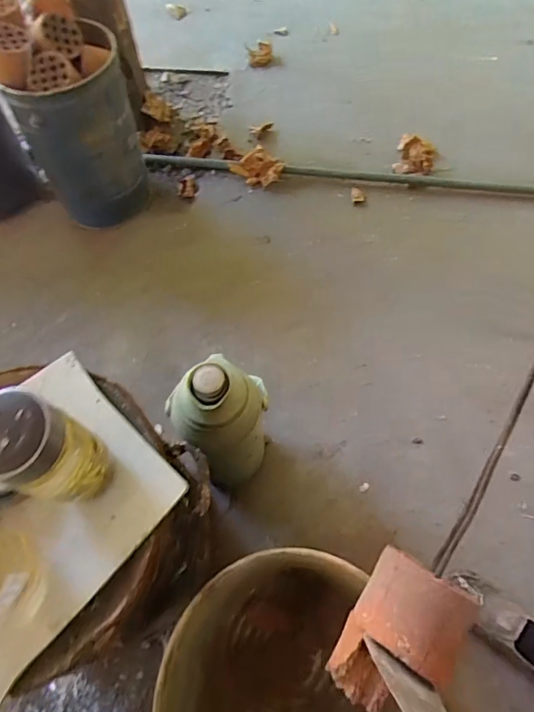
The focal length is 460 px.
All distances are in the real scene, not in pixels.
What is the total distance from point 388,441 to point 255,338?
1.315 ft

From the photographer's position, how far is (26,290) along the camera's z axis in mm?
1283

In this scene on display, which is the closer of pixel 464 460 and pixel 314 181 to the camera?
pixel 464 460

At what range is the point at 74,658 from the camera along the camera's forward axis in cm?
50.0

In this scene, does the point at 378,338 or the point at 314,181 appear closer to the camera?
the point at 378,338

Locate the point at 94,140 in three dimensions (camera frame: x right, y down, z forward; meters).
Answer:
(-0.413, -0.516, 1.055)

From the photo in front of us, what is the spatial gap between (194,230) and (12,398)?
0.99 m

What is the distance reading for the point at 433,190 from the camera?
4.549 feet

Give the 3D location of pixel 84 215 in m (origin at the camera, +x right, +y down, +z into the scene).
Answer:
(-0.522, -0.403, 1.274)

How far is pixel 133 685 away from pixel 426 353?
927 millimetres

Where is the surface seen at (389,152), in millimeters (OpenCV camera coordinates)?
(402, -671, 1503)

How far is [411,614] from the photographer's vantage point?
45.6 centimetres

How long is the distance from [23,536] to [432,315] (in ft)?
3.43

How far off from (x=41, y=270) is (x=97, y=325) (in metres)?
0.30

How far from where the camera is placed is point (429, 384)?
1135mm

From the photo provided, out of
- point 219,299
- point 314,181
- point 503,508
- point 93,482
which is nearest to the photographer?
point 93,482

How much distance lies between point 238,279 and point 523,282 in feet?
2.47

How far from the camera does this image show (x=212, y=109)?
1569 mm

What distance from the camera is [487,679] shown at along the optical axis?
35.76 inches

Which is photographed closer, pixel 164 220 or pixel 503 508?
pixel 503 508

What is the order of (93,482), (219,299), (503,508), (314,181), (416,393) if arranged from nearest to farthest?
(93,482), (503,508), (416,393), (219,299), (314,181)

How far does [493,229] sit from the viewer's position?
52.26 inches

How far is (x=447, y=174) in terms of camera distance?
1412 mm
